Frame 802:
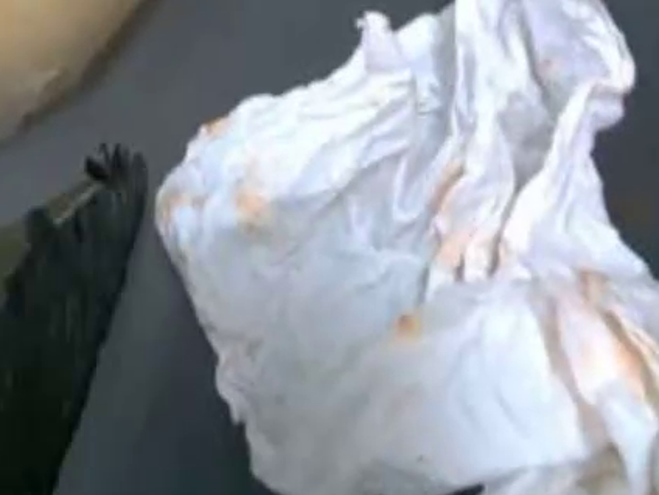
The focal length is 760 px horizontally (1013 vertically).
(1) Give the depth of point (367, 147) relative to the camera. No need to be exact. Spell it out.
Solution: eleven centimetres
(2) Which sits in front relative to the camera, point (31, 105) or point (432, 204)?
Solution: point (432, 204)
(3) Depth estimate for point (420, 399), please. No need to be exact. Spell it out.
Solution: nine centimetres
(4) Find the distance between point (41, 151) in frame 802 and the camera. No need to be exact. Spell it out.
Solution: sixteen centimetres
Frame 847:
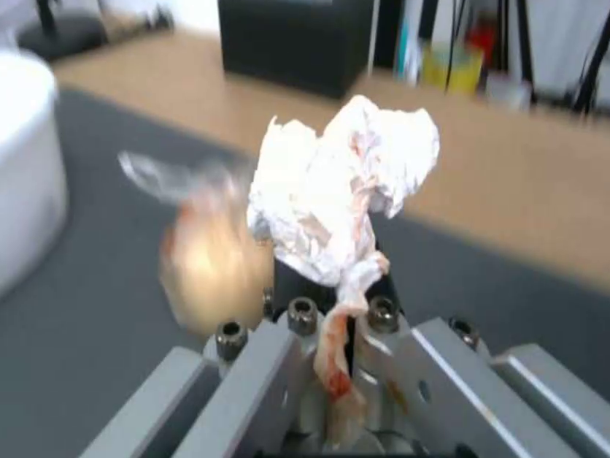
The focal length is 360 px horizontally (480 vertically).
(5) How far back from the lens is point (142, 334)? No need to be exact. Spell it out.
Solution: twenty-seven centimetres
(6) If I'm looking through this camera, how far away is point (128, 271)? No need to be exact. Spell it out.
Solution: thirty-one centimetres
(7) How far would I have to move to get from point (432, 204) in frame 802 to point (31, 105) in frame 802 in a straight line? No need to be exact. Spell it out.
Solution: nine centimetres
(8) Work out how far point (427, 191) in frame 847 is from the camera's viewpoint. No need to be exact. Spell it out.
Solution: thirty-eight centimetres
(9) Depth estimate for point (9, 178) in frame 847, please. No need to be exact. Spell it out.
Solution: twenty-five centimetres
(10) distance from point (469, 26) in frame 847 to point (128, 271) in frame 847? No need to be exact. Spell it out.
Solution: two hundred forty-six centimetres
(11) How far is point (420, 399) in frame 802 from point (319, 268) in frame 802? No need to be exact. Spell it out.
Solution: two centimetres
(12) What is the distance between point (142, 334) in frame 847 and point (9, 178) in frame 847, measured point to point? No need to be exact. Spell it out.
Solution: thirteen centimetres
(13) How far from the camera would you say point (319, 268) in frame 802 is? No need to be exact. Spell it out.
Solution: eleven centimetres
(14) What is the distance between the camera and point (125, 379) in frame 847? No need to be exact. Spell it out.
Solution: twenty-five centimetres
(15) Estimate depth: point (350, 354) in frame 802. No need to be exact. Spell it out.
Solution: ten centimetres
